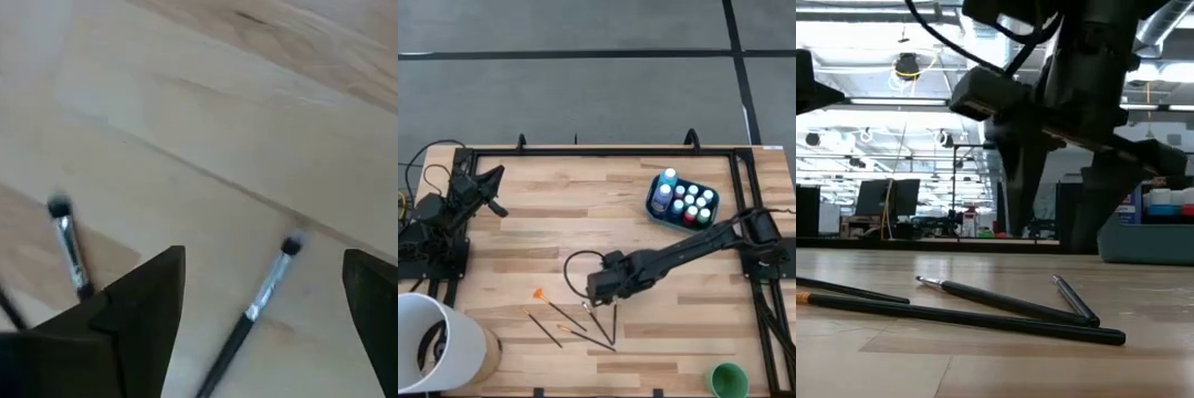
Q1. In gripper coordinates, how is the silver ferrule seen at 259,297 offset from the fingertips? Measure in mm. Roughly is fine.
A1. 0 millimetres left, 29 millimetres down, 22 millimetres forward.

